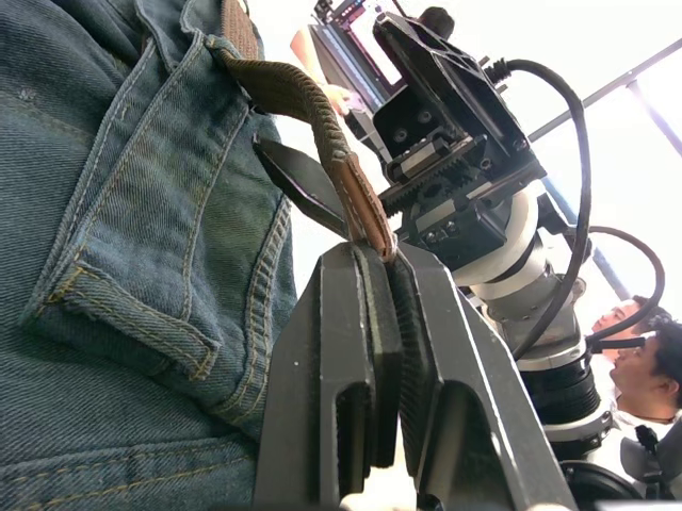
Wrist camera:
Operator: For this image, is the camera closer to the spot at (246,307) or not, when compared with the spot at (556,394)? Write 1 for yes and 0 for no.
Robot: 1
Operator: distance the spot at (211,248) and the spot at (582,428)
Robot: ~25.0 cm
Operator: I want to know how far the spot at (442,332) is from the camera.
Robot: ~6.4 cm
